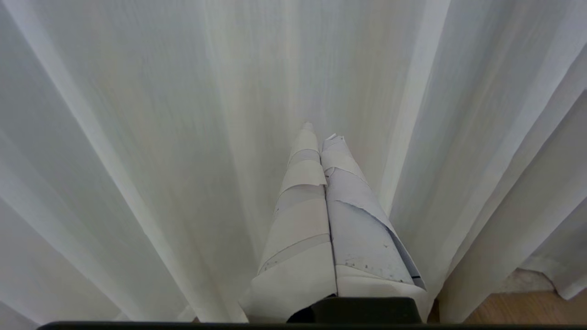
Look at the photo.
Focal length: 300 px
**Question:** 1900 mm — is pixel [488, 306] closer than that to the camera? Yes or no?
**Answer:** Yes

